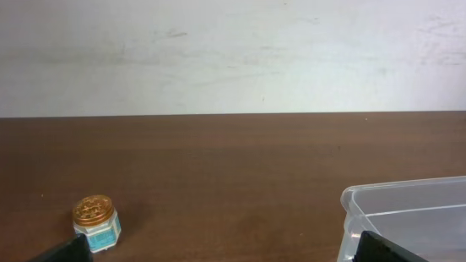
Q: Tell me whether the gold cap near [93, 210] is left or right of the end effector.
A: left
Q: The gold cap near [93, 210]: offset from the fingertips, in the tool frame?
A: 0.134 m to the left / 0.103 m down / 0.150 m forward.
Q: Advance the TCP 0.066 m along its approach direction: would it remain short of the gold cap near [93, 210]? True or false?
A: True.
